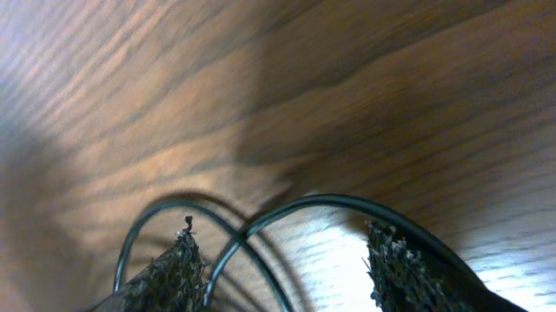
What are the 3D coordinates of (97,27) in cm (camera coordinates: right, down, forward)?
(-8.5, -6.1, 13.4)

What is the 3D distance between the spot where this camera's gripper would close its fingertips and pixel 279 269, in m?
0.029

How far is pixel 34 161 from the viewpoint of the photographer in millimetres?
179

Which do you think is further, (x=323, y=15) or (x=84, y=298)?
(x=84, y=298)

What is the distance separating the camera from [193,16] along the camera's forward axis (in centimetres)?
11.2

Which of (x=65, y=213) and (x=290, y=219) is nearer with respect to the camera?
(x=290, y=219)

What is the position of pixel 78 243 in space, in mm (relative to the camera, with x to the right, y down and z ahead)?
(-126, 57, 178)

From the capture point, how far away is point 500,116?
0.259 feet

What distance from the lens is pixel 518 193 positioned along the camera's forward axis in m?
0.081

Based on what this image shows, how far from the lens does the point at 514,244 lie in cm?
8.4

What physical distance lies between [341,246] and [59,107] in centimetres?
16.8

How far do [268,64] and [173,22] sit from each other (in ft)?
0.155

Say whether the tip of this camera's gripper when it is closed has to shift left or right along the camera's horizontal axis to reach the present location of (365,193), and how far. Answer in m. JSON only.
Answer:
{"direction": "right", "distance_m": 0.032}

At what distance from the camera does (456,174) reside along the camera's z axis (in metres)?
0.086

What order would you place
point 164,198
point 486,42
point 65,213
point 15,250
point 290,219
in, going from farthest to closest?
1. point 15,250
2. point 65,213
3. point 164,198
4. point 290,219
5. point 486,42

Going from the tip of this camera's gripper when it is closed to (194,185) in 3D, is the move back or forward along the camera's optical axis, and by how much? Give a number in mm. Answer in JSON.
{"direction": "forward", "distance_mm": 34}

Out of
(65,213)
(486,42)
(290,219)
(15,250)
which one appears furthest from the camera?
(15,250)

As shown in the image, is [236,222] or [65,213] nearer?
[236,222]

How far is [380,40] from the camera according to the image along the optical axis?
87 mm

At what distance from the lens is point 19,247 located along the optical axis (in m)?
0.212

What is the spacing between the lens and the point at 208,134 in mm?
120

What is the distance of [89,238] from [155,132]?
94mm

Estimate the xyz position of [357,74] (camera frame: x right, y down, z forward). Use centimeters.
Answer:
(2.7, -2.6, 9.2)

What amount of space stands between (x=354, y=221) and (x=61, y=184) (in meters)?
0.175

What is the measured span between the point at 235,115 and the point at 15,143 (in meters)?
0.171

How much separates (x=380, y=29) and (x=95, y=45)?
0.431ft

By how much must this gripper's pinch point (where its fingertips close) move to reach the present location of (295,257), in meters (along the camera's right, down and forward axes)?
(0.009, 0.007, 0.021)
